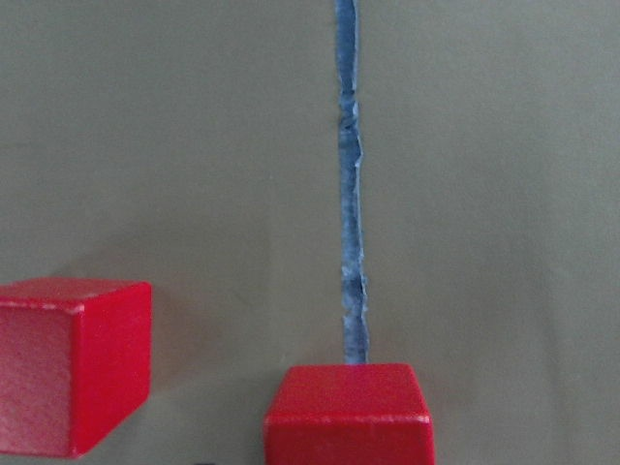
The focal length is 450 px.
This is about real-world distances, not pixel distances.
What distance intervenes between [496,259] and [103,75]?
0.175 meters

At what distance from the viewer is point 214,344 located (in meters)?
0.183

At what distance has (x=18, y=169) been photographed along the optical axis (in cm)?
19.1

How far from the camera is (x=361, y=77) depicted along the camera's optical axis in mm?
175

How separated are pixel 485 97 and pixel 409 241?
0.062m

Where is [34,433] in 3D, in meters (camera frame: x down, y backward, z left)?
(0.061, -0.135, 0.084)

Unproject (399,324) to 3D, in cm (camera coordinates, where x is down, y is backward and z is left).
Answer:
(3.6, -17.5, -3.5)

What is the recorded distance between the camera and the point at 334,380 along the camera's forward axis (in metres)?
0.157

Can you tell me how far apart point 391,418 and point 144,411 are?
0.370ft

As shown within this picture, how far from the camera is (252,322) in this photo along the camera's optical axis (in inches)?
7.13

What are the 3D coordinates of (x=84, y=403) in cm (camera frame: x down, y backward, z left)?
(5.3, -13.8, 7.0)

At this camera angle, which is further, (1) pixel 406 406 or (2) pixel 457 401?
(2) pixel 457 401

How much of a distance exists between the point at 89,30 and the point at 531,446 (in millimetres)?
244

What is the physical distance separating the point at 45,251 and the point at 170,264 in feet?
0.183

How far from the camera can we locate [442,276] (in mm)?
174

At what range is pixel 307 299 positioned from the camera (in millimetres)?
179

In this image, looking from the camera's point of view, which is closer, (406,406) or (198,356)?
(406,406)

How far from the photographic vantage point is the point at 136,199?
18.6cm

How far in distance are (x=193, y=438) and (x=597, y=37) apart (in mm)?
222

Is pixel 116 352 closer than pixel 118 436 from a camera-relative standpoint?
Yes

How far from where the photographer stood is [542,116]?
169mm

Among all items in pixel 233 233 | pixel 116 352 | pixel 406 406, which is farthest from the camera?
pixel 233 233

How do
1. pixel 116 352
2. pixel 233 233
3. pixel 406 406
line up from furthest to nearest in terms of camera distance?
pixel 233 233
pixel 116 352
pixel 406 406
